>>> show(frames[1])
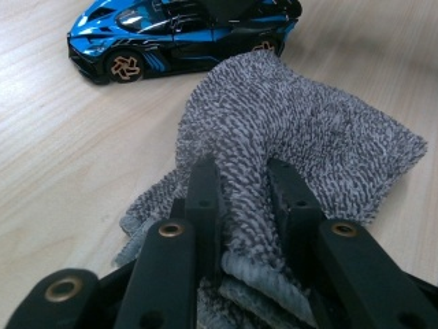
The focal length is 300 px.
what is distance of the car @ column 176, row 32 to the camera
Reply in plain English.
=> That's 18.1 cm.
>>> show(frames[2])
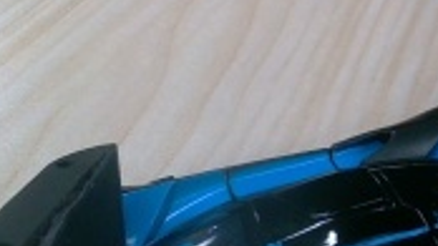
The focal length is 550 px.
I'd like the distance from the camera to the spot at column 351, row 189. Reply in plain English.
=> I'd say 10.7 cm.
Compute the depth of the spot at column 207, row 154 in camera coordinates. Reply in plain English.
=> The camera is 14.9 cm from the spot at column 207, row 154.
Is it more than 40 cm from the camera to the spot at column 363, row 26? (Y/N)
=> N
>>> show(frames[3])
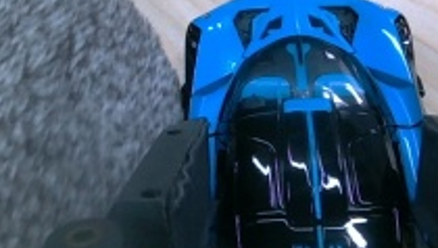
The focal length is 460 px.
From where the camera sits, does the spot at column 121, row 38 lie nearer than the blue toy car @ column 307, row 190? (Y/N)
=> N
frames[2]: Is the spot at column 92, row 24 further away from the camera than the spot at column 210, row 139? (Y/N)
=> Y
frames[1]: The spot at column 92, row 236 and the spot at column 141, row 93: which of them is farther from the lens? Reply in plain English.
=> The more distant is the spot at column 141, row 93.
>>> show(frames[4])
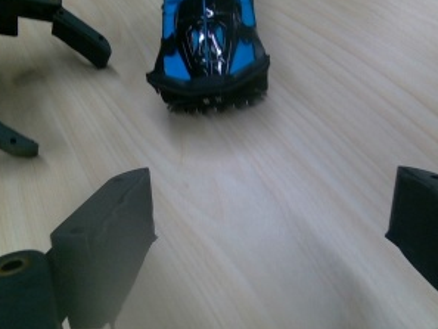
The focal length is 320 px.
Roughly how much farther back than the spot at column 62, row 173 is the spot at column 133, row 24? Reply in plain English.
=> It's 7.2 cm deeper.
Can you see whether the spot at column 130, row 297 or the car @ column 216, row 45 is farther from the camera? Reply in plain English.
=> The car @ column 216, row 45 is farther.
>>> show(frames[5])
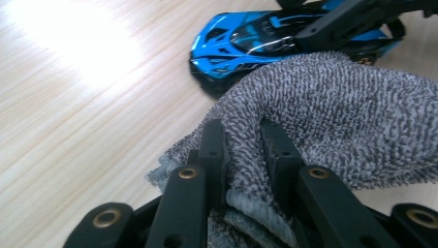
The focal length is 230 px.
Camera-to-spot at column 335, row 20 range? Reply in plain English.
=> That's 12.8 cm.
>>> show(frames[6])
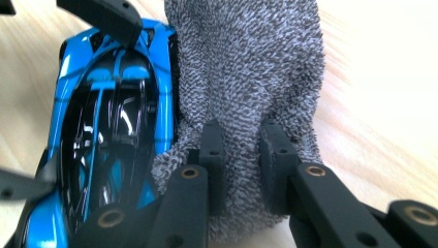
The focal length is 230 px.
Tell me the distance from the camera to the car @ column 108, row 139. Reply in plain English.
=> About 9.7 cm from the camera.
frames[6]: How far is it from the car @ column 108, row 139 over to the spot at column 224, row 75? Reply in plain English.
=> It comes to 5.7 cm.
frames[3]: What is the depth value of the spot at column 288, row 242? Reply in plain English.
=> I'd estimate 8.0 cm.
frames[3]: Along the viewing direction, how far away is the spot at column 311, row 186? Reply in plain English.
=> The spot at column 311, row 186 sits about 8.3 cm away.
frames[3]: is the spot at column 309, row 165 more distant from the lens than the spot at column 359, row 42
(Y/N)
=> N
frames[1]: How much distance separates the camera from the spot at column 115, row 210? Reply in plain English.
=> Roughly 13.7 cm.
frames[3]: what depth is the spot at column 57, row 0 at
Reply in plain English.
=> Looks like 11.6 cm.
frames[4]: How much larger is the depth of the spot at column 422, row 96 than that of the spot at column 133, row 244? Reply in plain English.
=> That's about 9.2 cm.
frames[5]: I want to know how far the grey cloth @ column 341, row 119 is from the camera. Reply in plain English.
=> The camera is 9.3 cm from the grey cloth @ column 341, row 119.
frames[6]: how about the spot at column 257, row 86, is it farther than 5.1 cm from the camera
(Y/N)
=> Y
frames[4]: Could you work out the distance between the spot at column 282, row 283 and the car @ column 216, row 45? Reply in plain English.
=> ~13.5 cm
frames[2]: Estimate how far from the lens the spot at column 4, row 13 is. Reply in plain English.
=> 18.4 cm.
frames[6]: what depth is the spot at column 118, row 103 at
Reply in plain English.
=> 10.2 cm, roughly.
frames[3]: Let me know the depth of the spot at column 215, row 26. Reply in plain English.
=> Around 12.7 cm.
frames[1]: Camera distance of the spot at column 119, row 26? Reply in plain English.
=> Approximately 18.2 cm.
